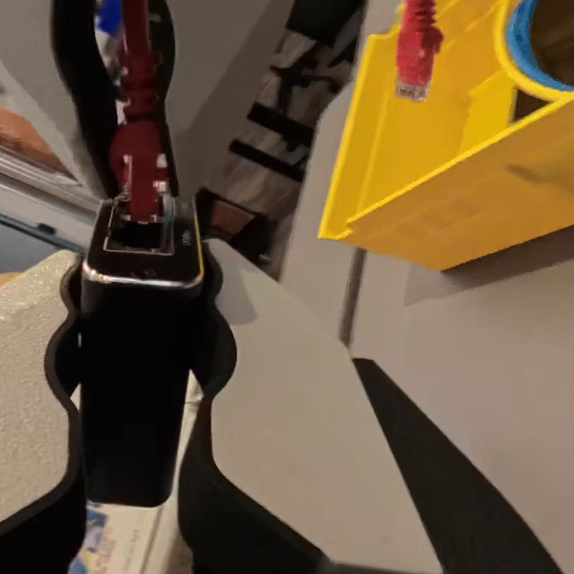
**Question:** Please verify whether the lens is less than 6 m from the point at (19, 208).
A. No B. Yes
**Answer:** B.

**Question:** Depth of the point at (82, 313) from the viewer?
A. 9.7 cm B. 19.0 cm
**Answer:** A.

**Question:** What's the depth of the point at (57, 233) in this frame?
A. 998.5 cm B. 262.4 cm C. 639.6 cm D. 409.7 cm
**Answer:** D.

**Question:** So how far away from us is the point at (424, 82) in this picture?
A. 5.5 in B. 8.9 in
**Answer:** B.

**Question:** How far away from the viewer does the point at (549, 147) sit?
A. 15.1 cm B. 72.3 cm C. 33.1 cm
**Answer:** C.

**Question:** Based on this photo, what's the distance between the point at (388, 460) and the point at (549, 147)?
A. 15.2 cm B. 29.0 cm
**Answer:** B.

